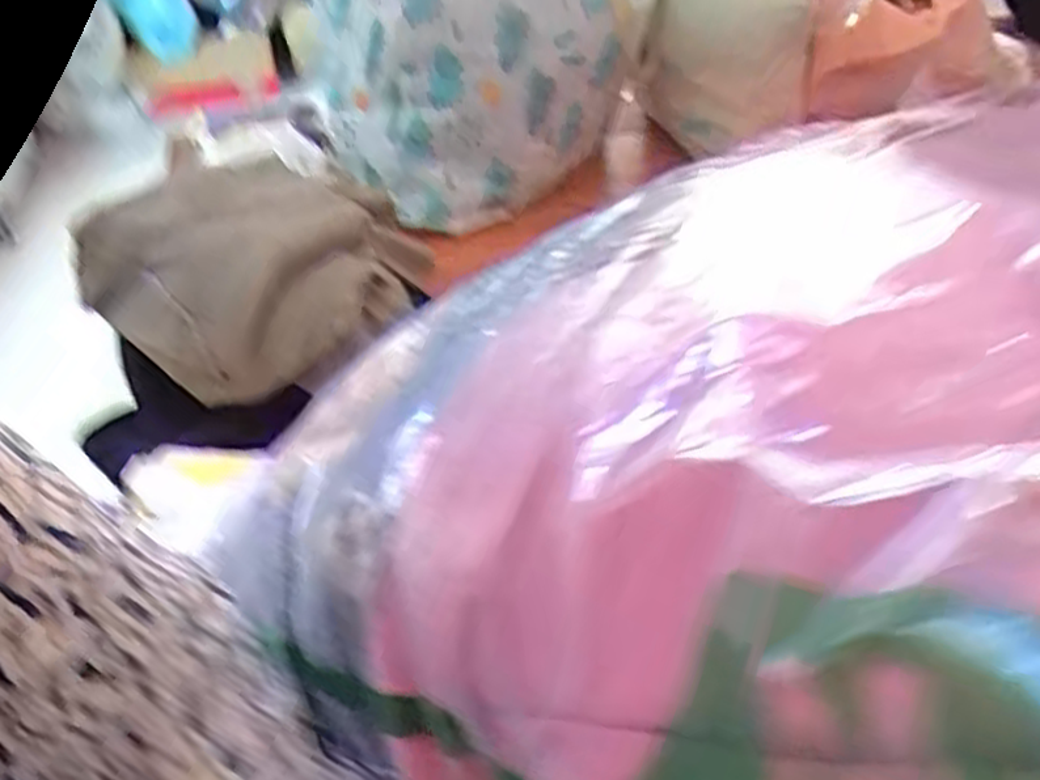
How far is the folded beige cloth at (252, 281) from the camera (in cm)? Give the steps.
Edges: (75, 262), (431, 262)
Real size ≈ 36.3 cm
Size in pixels = 431 - 75 = 356 px
Focal length ≈ 970 px
Distance = focal length × real size / size in pixels = 970 × 36.3 / 356 = 98.9 cm
